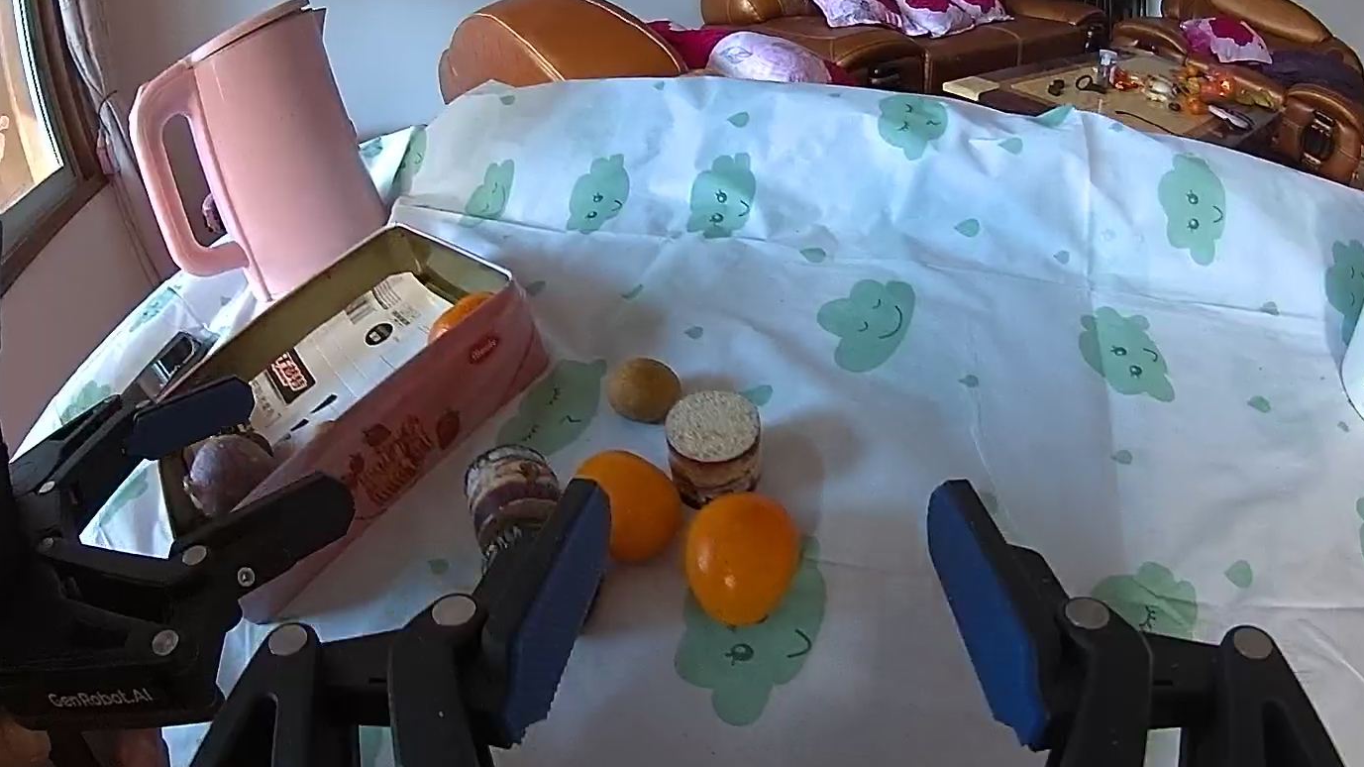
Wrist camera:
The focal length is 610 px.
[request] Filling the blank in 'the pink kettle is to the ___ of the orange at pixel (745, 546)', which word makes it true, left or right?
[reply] Left
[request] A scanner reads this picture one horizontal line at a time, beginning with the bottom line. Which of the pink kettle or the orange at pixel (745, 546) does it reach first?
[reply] The orange
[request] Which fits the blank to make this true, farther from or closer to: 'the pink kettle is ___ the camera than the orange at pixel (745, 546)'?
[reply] Farther from
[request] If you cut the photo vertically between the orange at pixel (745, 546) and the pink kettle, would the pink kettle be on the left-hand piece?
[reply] Yes
